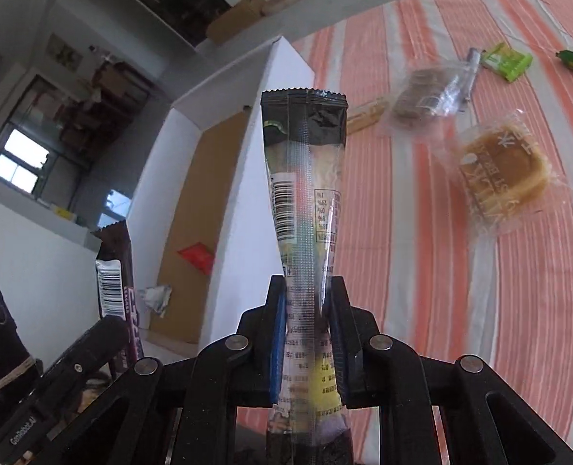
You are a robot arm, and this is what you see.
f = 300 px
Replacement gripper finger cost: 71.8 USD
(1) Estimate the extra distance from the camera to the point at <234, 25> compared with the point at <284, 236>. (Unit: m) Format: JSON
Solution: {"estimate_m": 2.244}
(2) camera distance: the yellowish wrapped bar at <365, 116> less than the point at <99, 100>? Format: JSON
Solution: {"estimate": true}
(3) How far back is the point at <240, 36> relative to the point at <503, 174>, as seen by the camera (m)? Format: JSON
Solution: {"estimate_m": 2.187}
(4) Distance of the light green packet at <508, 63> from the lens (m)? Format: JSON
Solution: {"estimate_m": 0.237}
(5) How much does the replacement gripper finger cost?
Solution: 71.8 USD
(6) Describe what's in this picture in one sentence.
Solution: A black gripper holds a long, clear-and-dark wrapped item near an open white box, with several packaged items lying on a striped cloth.
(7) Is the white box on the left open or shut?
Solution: The white box is open.
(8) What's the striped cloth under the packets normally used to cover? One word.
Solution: Table
